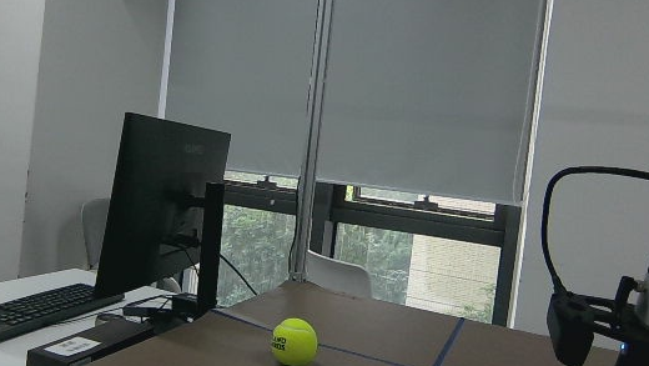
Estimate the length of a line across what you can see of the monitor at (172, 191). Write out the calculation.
Real size ≈ 31.3 cm
Opposite edges: (157, 280), (184, 123)
Apparent size = √((184 − 157)² + (280 − 123)²) = 159 px
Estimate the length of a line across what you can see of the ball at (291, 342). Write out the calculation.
Real size ≈ 6.7 cm
Opposite edges: (271, 342), (317, 342)
Apparent size = 317 − 271 = 46 px
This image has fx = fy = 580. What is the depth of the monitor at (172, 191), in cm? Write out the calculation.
Depth = focal length × real size ÷ apparent size = 580 × 31.3 ÷ 159 = 114.2 cm
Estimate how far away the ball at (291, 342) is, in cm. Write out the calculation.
Depth = focal length × real size ÷ apparent size = 580 × 6.7 ÷ 46 = 84.5 cm
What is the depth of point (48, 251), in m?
2.348
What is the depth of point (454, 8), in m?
2.401
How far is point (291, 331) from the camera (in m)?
0.846
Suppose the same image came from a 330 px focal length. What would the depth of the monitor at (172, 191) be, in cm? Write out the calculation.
Depth = focal length × real size ÷ apparent size = 330 × 31.3 ÷ 159 = 65.0 cm
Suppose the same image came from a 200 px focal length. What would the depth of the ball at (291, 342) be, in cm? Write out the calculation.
Depth = focal length × real size ÷ apparent size = 200 × 6.7 ÷ 46 = 29.1 cm
